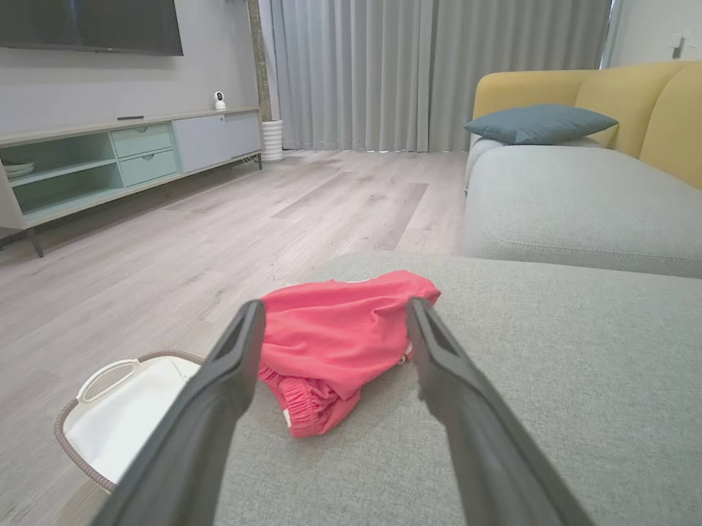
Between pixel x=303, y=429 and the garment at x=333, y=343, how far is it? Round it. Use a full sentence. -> The straight-line distance between the garment at x=333, y=343 and pixel x=303, y=429 is 3 inches.
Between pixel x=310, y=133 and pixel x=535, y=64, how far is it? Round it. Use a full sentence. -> The straight-line distance between pixel x=535, y=64 and pixel x=310, y=133 is 88 inches.
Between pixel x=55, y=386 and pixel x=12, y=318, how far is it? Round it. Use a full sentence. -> The straight-line distance between pixel x=12, y=318 and pixel x=55, y=386 is 19 inches.
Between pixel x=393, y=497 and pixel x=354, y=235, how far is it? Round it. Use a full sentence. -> The straight-line distance between pixel x=354, y=235 and pixel x=393, y=497 is 57 inches.
